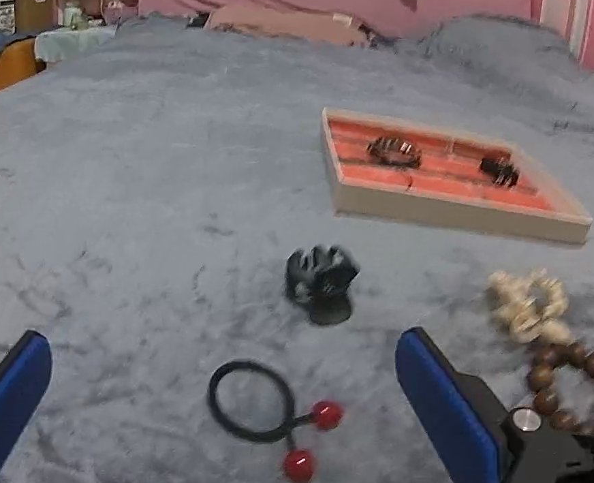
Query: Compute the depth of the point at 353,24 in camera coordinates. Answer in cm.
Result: Around 170.7 cm
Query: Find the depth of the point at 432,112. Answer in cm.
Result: Around 82.0 cm
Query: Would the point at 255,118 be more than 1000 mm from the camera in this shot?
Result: Nope
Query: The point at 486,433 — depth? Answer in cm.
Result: Around 7.2 cm
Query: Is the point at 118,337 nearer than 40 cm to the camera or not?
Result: Yep
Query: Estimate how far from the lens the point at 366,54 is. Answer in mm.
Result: Around 1365 mm
